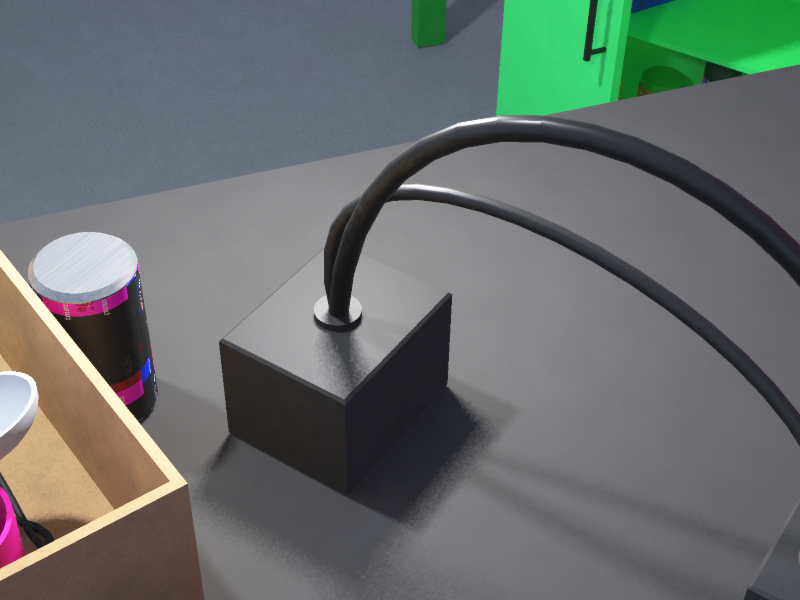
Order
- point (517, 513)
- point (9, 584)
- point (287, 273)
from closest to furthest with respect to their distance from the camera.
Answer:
point (9, 584) → point (517, 513) → point (287, 273)

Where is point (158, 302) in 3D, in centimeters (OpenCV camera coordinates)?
(-17.6, 0.2, 95.7)

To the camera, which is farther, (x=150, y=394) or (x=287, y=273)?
(x=287, y=273)

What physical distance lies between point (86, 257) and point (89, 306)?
0.037 meters

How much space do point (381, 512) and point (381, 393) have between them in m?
0.075

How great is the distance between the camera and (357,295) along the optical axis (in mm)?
836

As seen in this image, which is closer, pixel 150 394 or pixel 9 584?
pixel 9 584

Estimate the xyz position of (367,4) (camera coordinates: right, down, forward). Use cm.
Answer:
(-7.7, -69.9, 311.1)

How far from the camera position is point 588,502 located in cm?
82.4

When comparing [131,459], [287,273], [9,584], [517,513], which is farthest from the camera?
[287,273]

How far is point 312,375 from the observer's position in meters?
0.783

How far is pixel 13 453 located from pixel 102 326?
0.381ft

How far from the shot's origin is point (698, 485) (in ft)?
2.740

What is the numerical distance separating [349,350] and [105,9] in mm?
2476

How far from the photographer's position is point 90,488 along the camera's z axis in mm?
823

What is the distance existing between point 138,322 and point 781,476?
420mm

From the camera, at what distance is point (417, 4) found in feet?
9.504

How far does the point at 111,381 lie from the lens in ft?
2.717

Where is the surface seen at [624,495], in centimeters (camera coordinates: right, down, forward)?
(14.1, 12.3, 82.8)

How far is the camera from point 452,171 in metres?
1.081

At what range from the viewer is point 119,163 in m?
2.627

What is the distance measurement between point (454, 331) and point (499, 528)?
0.582ft
